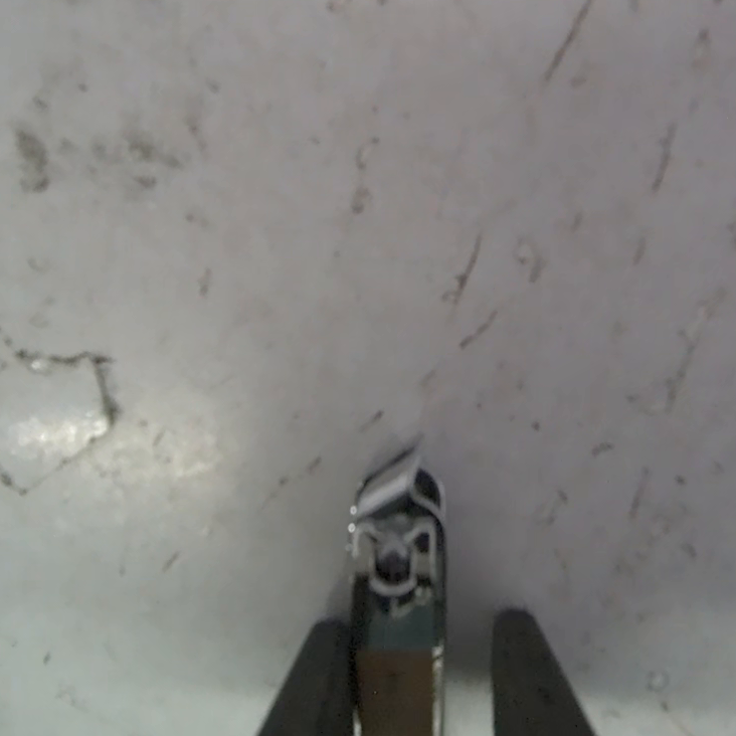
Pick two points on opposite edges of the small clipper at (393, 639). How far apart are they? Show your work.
Physical size ≈ 1.2 cm
Edges: (354, 641), (445, 638)
Apparent size = √((445 - 354)² + (641 - 638)²) = 91 px
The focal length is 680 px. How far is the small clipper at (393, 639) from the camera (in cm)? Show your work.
Depth = focal length × physical size / apparent size = 680 × 1.2 / 91 = 9.0 cm
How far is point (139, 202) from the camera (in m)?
0.08
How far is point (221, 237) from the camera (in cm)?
8.3
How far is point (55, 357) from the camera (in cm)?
8.7
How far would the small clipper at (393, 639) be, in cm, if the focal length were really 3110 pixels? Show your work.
Depth = focal length × physical size / apparent size = 3110 × 1.2 / 91 = 41.0 cm
